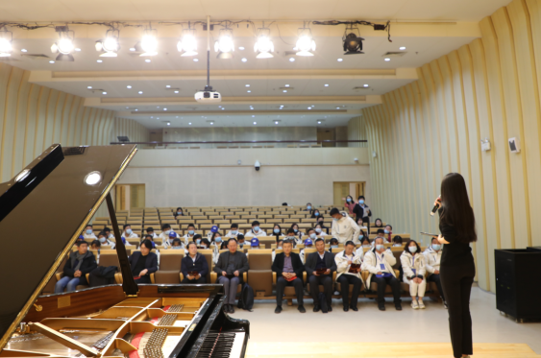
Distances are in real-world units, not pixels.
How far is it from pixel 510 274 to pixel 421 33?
15.7 feet

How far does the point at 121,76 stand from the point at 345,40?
6.19 m

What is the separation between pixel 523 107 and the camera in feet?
20.4

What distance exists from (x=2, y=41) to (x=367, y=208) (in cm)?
1119

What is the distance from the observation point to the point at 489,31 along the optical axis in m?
7.14

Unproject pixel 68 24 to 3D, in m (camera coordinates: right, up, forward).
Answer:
(-3.92, 3.01, 7.57)

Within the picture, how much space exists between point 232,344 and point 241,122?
58.5 ft

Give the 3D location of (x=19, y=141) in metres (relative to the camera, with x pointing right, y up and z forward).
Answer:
(-6.77, 1.01, 10.49)

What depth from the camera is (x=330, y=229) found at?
472 inches

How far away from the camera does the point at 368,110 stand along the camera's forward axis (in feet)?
48.8

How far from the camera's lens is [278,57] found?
895 centimetres

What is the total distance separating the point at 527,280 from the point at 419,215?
554 cm

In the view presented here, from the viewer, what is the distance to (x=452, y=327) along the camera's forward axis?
3007 millimetres

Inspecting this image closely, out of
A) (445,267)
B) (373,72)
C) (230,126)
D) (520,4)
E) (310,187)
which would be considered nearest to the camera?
(445,267)

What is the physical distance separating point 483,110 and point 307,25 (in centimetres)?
379

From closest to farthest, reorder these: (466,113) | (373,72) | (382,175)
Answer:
1. (466,113)
2. (373,72)
3. (382,175)

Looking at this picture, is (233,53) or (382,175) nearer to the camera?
(233,53)

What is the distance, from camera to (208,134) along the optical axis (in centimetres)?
2143

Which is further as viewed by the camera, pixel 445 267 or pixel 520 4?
pixel 520 4

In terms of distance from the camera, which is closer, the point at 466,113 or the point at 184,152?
the point at 466,113

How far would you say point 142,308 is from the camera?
2.74 metres

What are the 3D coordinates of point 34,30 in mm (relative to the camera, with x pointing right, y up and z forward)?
(-4576, 2883, 7547)

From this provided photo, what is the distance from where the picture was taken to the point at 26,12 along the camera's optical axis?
704 centimetres
